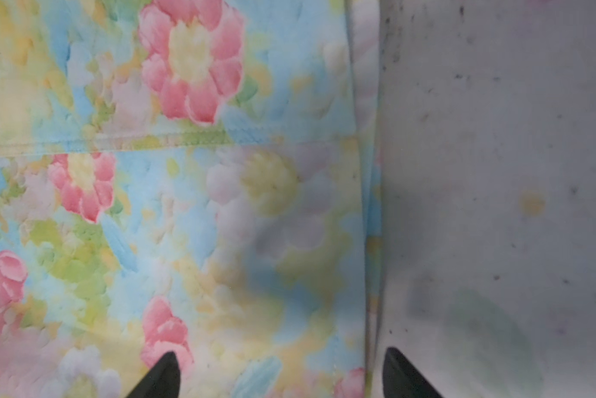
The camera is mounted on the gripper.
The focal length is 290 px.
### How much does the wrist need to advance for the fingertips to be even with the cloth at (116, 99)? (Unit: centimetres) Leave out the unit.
6.9

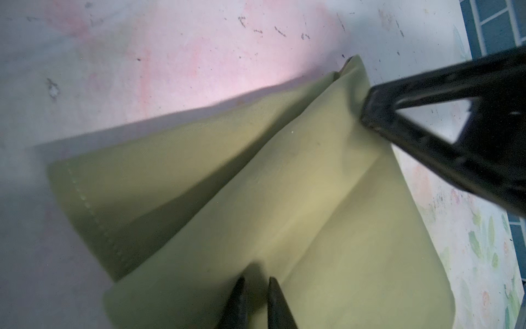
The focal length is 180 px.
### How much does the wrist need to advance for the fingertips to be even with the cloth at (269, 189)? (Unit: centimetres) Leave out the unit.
1.9

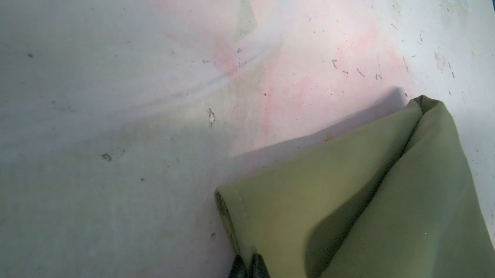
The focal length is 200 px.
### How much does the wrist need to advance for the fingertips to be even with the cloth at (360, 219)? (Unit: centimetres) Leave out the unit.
2.4

